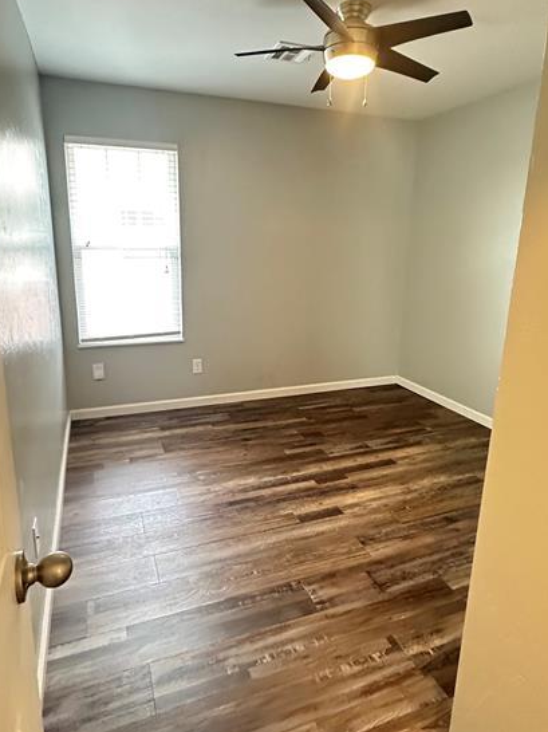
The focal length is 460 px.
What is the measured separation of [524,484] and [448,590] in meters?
1.37

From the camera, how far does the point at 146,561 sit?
2.16 metres

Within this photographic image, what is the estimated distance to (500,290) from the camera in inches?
139

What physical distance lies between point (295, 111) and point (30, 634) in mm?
3905

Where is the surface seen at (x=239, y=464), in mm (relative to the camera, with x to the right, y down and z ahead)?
(-233, 643, 3062)

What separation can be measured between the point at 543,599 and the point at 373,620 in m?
1.12

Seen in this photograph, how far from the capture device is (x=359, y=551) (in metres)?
2.28

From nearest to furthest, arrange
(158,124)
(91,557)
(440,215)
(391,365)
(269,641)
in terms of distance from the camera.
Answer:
(269,641)
(91,557)
(158,124)
(440,215)
(391,365)

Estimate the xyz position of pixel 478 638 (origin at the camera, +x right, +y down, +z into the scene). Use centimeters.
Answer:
(47, 62, 110)

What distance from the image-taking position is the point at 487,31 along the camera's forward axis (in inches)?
93.2

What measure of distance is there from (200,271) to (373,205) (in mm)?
1742

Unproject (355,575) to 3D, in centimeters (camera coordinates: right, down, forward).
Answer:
(36, 94, 212)

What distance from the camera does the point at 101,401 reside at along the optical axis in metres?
3.74

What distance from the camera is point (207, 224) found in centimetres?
366

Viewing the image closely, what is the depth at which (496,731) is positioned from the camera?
107 cm

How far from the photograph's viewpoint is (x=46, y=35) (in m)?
2.38

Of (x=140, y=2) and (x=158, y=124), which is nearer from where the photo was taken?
(x=140, y=2)

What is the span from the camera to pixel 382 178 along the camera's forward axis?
4.16m

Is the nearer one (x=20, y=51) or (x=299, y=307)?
(x=20, y=51)

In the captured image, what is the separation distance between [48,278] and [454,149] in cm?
334

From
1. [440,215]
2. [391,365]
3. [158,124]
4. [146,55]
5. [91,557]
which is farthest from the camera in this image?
[391,365]

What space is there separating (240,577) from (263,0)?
103 inches
